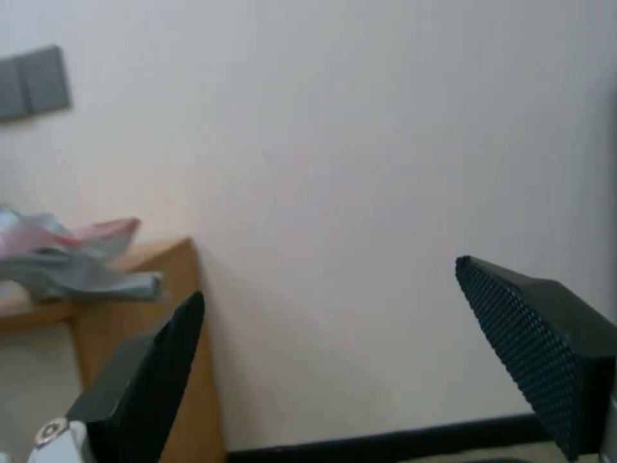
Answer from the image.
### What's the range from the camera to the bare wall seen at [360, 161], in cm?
61.3

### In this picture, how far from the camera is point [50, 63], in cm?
63.2

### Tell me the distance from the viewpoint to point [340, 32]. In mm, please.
583

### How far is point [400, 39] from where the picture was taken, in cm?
57.6

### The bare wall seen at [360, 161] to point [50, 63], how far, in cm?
65.0

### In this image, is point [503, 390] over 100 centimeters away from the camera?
Nope

